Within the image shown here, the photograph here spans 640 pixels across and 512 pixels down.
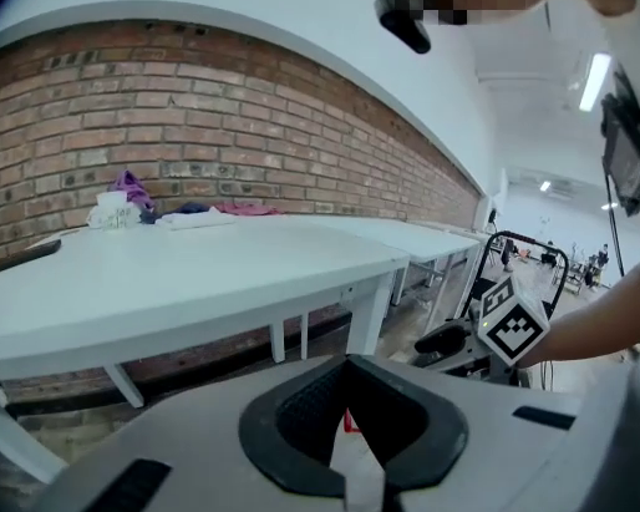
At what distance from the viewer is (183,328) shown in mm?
157

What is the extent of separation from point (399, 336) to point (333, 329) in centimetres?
46.5

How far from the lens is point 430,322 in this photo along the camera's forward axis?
1.04 m

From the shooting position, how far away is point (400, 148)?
1106 mm

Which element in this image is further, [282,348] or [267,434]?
[282,348]

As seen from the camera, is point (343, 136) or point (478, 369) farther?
point (343, 136)

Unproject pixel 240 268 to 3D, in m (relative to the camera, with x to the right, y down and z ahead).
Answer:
(-0.087, 0.013, 0.201)

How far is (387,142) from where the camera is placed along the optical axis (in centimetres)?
102.3

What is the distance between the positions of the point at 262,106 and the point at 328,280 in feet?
2.45

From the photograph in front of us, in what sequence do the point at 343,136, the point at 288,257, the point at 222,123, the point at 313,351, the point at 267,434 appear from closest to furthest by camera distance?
the point at 267,434
the point at 288,257
the point at 222,123
the point at 343,136
the point at 313,351

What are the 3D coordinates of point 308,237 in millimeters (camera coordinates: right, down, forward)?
(-24, -38, 379)

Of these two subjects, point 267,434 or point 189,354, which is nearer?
point 267,434

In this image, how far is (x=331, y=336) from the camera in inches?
45.38

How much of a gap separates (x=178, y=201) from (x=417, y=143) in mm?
1517

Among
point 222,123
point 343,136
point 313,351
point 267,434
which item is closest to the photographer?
point 267,434

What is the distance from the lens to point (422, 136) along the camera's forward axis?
1.19 metres

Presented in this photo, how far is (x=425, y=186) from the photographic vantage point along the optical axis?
143.0cm

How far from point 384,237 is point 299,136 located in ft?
1.87

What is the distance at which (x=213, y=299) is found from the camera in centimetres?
14.4

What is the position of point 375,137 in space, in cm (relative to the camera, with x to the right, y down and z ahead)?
(30.3, -68.8, 95.8)

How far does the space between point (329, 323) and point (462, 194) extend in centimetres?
248.0

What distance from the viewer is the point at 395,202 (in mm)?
1240

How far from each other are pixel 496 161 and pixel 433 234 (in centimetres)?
368.7
